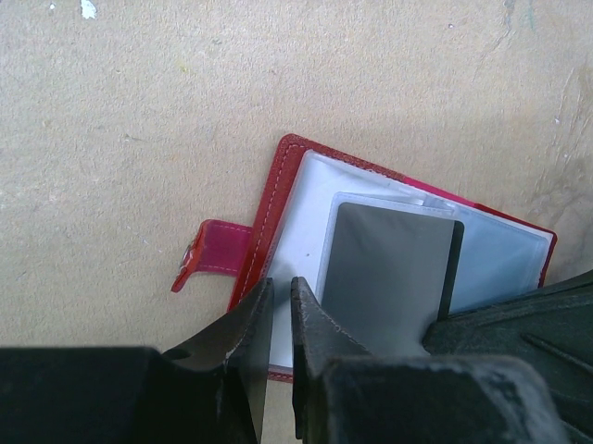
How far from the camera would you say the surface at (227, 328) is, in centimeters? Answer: About 9.0 cm from the camera.
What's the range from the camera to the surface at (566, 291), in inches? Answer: Approximately 5.4 in.
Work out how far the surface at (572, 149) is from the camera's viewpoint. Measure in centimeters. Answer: 19.6 cm or so.
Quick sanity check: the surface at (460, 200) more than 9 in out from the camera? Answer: No.
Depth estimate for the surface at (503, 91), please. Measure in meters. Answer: Maybe 0.180 m.
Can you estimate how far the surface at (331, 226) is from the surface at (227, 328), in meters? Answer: 0.076 m
